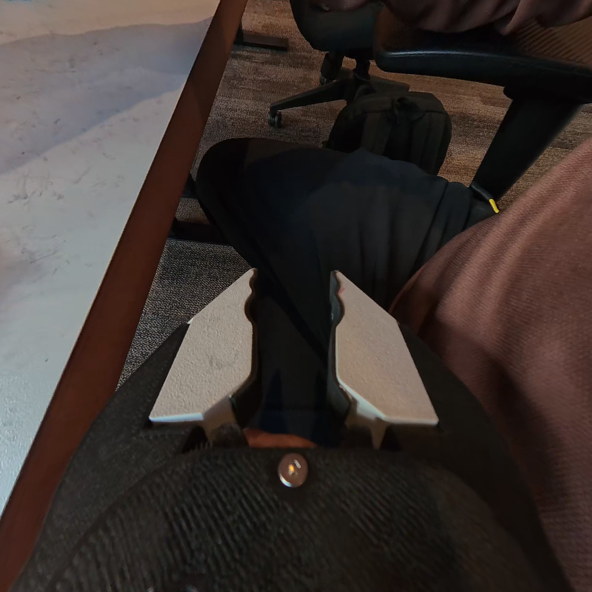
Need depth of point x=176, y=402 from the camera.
6.6 centimetres
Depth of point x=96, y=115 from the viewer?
13.4 centimetres
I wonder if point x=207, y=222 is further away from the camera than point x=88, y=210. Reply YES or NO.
YES
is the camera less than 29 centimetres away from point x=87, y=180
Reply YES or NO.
YES
